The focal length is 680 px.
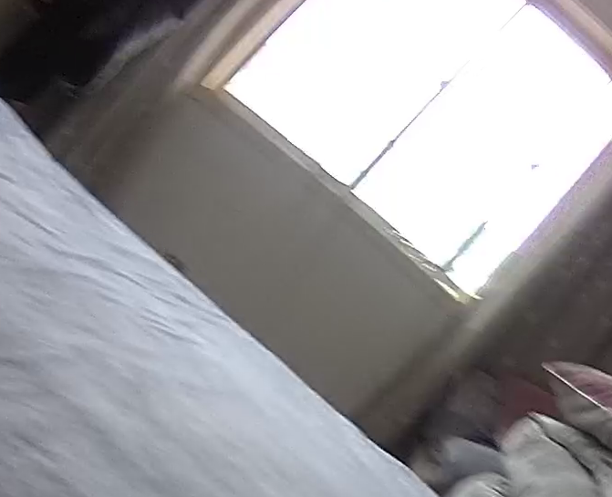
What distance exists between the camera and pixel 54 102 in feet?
7.729

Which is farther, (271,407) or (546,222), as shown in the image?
(546,222)

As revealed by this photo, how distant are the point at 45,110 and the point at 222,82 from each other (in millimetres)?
706

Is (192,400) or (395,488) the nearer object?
(192,400)

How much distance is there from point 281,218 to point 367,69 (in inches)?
28.69

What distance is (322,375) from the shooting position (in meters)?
2.556

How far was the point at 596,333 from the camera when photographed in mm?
2458

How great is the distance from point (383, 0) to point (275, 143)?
2.610 feet

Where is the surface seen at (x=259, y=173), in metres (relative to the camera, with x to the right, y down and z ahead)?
(-0.175, -0.290, 2.610)

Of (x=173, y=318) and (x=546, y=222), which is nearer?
(x=173, y=318)

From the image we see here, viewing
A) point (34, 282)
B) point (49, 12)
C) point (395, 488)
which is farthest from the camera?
point (49, 12)

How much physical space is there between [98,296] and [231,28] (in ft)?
6.268

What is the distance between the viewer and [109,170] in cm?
254.7

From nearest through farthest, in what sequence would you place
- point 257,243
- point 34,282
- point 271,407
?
1. point 34,282
2. point 271,407
3. point 257,243

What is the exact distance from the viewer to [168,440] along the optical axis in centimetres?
60.9

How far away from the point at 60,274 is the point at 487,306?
74.37 inches

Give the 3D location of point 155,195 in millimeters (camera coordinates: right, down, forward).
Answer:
(-571, -217, 2591)

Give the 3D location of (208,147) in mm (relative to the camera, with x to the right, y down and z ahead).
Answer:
(-369, -400, 2611)

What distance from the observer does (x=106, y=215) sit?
1.505 meters

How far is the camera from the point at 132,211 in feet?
8.479

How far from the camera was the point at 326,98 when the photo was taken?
8.993 ft

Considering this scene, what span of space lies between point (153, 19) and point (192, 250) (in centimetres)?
88.8

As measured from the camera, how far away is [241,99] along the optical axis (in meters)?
2.734
